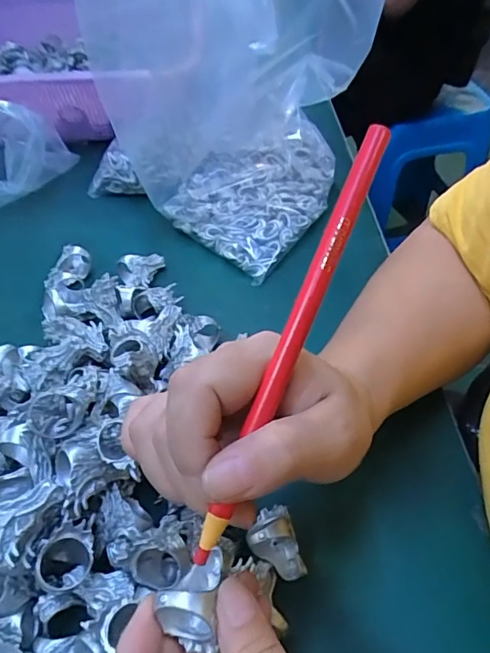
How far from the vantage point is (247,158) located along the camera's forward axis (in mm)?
451

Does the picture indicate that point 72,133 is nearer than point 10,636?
No

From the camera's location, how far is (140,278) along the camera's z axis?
0.393m

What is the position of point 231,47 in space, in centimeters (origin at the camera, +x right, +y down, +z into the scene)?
(-0.8, -19.3, 35.6)

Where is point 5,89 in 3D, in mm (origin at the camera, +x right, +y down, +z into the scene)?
(-203, -201, 447)

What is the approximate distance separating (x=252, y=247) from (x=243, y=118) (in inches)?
4.18

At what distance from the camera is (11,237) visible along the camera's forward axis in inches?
17.99

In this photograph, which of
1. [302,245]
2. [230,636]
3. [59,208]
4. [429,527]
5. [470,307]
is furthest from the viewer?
[59,208]

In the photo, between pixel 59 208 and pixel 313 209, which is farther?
pixel 59 208

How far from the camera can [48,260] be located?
428 mm

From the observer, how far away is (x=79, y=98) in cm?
48.2

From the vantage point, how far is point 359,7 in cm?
32.3

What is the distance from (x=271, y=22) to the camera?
34.7cm

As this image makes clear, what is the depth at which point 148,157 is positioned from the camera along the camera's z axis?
467 millimetres

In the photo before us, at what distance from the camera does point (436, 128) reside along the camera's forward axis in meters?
0.958

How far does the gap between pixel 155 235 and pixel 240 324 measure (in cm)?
13.2

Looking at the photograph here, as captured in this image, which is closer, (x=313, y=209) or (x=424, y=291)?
(x=424, y=291)

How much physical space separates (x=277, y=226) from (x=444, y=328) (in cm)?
18.2

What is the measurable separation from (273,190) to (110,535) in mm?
304

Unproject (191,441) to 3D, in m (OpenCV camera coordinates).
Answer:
(-0.017, 0.039, 0.161)

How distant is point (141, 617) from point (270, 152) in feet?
1.257

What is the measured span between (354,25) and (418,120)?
68.8 centimetres

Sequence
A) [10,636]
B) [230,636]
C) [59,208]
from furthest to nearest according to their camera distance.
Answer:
[59,208]
[10,636]
[230,636]
